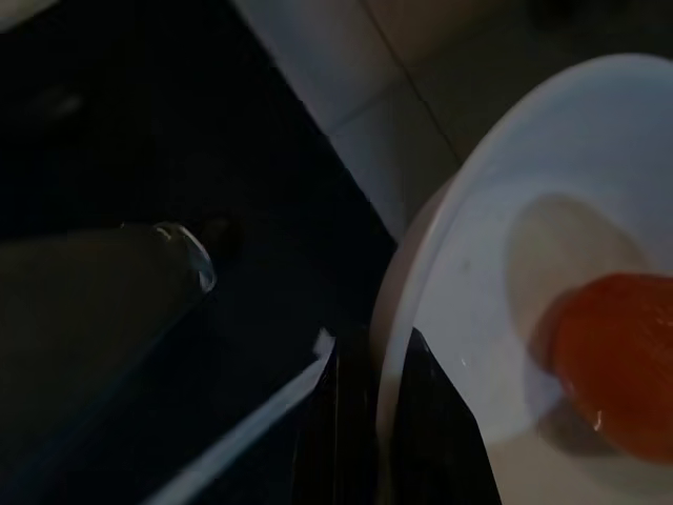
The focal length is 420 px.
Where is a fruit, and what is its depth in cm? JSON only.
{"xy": [615, 358], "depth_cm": 12.1}
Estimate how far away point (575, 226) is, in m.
0.143
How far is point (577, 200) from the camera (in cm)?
13.9
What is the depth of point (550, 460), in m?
0.141
